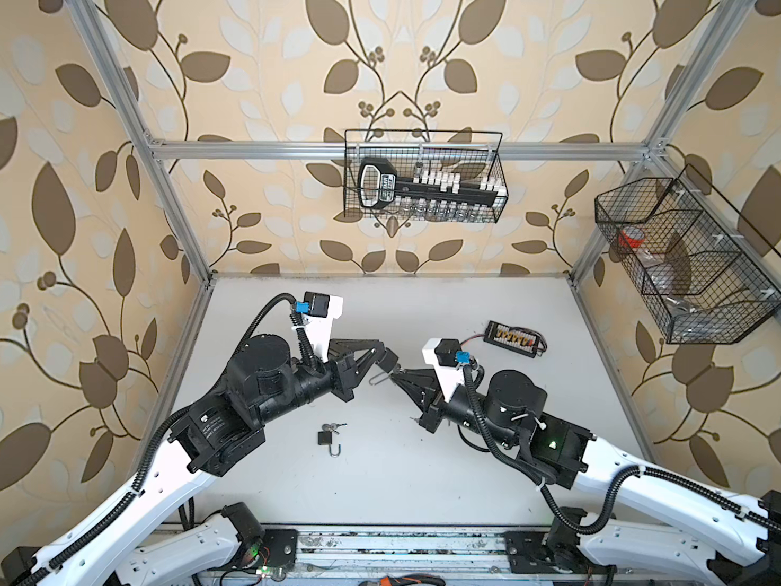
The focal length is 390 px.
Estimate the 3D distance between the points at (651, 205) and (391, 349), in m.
0.72
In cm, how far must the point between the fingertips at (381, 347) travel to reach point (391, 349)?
1.9
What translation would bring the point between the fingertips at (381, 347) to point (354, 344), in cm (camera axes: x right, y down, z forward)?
-4.0, -0.7, -3.5
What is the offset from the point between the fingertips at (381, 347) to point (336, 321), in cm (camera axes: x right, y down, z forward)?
-6.4, -4.0, -6.2
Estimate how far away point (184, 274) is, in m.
1.17
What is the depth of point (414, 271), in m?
1.27
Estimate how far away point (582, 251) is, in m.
1.19
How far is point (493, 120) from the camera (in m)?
0.89
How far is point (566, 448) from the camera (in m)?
0.51
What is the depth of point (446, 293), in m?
1.23
